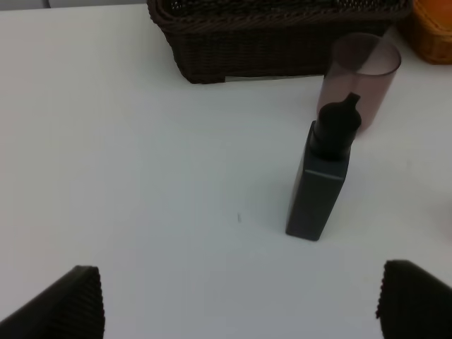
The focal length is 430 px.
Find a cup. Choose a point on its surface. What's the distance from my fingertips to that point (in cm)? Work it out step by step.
Where the fingertips would meet: at (241, 276), depth: about 12.4 cm
Cup: at (357, 78), depth: about 42.4 cm
Forward = object depth - fingertip depth = 42.4 - 12.4 = 30.0 cm
Right of the fingertips: about 12.1 cm
Down from the fingertips: about -12.1 cm
Straight-line distance = sqrt(forward^2 + right^2 + down^2) = sqrt(30.0^2 + 12.1^2 + (-12.1)^2) = 34.5 cm
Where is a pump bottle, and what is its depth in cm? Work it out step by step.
Position in the image: (321, 183)
Opposite edges: (302, 158), (346, 171)
Span in the image = sqrt((346 - 302)^2 + (171 - 158)^2) = 46 px
Physical span: about 3.5 cm
Depth = focal length * physical span / span in the image = 430 * 3.5 / 46 = 32.7 cm
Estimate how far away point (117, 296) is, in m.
0.370
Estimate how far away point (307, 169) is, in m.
0.332
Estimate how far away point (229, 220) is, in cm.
42.1
